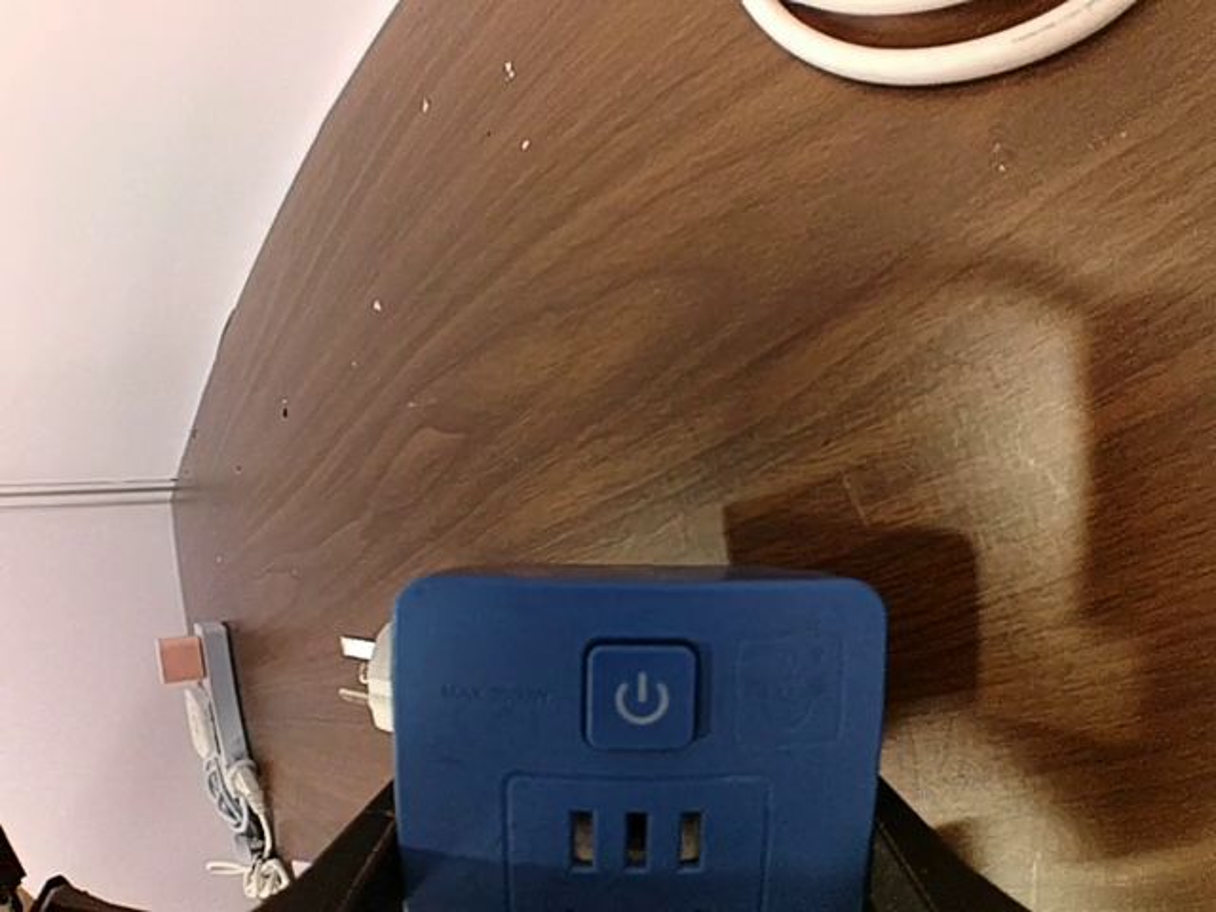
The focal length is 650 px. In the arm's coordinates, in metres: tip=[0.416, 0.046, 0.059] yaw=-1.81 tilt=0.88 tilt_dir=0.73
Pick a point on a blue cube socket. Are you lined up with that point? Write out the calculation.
Blue cube socket: pixel (622, 740)
Where the gripper would land if lowered straight down: (787, 714)
Error right in the image ≈ 0.019 m, after correcting for the viewing angle (in raw pixels, the point is left of the landing spot)
Error up in the image ≈ 0.022 m, after correcting for the viewing angle (in raw pixels, the point is below the landing spot)
Image right, in the arm's axes = (cos(yaw), sin(yaw)) = (cos(-1.81), sin(-1.81)) = (-0.237, -0.972)
Image up, in the arm's axes = (-sin(yaw), cos(yaw)) = (0.972, -0.237)
Move = error right * image right + error up * image up = 0.019 * (-0.237, -0.972) + 0.022 * (0.972, -0.237) = (0.017, -0.024) m
Goal = tip + move = (0.416, 0.046) + (0.017, -0.024) = (0.433, 0.022) m
Length of the move = sqrt(0.017^2 + (-0.024)^2) = 0.029 m
Lined up (within 0.02 m)? 0.029 >= 0.02, so no
